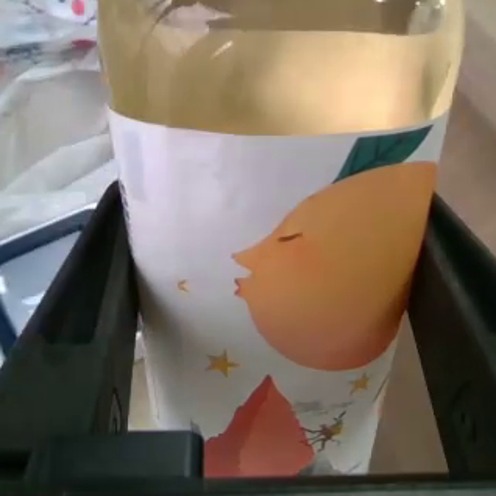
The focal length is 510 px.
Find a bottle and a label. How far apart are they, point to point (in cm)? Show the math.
Bottle: pixel (281, 36), depth: about 6.9 cm
Label: pixel (278, 220), depth: about 7.9 cm
Gap in the image plane: about 2.5 cm
Depth gap = 7.9 - 6.9 = 1.0 cm
Distance = sqrt(gap in the image plane^2 + depth gap^2) = sqrt(2.5^2 + 1.0^2) = 2.7 cm
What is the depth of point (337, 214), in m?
0.079
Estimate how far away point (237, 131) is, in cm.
7.3
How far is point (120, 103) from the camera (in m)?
0.082
